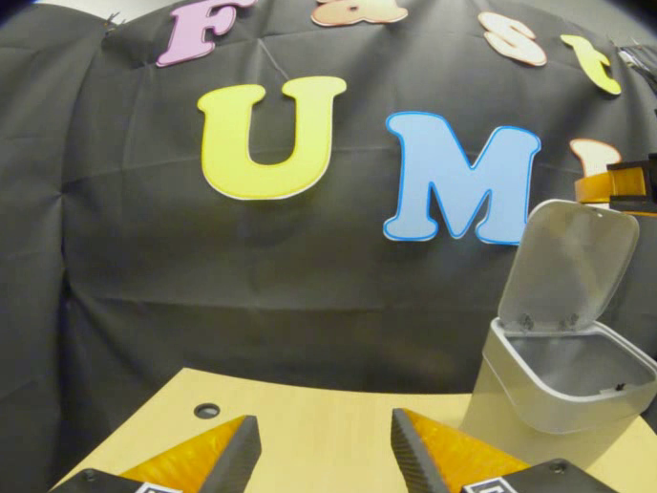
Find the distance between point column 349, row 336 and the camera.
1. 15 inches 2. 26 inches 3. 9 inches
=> 2
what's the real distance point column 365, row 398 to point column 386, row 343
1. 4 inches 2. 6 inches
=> 2
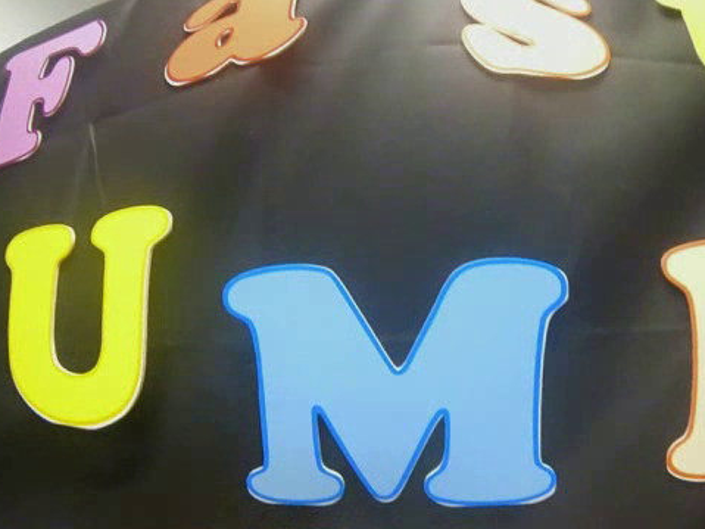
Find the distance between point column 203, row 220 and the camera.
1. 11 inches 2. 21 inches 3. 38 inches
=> 2
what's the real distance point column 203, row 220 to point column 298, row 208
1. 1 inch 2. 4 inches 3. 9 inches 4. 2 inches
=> 2
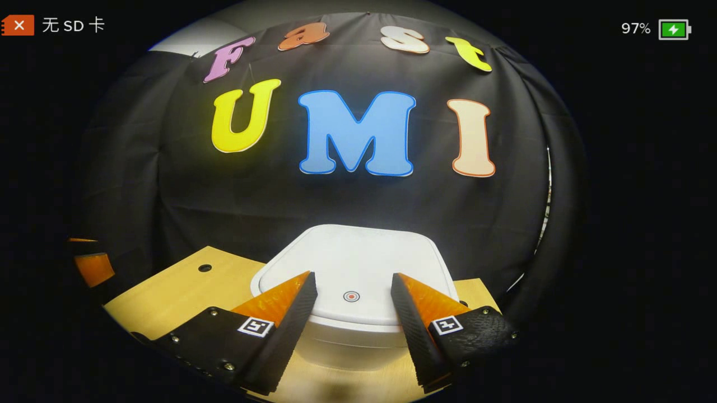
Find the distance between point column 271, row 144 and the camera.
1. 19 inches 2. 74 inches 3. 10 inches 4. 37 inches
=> 1
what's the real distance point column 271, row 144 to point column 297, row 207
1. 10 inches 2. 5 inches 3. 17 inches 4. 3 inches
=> 1
